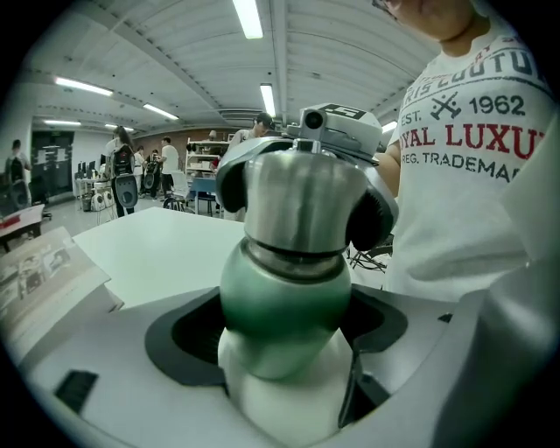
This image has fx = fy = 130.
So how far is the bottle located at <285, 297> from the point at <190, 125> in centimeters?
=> 582.0
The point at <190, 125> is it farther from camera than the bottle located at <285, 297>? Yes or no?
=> Yes
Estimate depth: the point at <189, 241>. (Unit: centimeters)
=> 24.1
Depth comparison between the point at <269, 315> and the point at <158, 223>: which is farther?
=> point at <158, 223>
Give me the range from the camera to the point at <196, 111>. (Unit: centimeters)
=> 281.6
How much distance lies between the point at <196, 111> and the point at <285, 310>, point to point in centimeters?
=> 500.9
